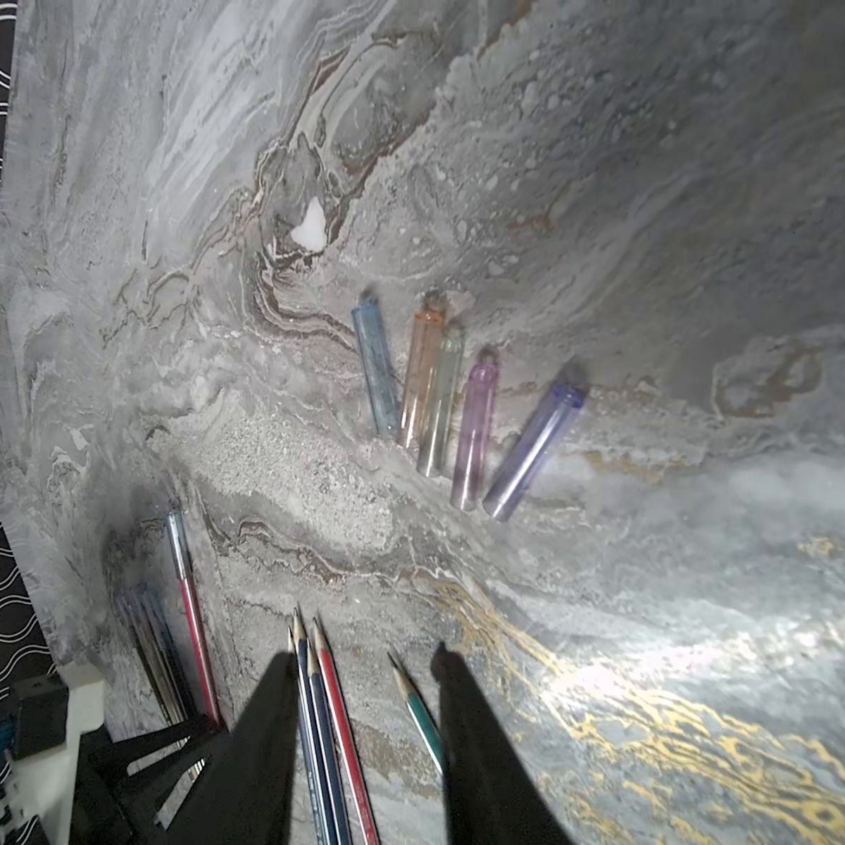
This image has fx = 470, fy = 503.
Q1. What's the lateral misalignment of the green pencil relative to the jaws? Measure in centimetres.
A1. 1.2 right

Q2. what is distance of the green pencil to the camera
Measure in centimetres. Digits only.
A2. 21.2

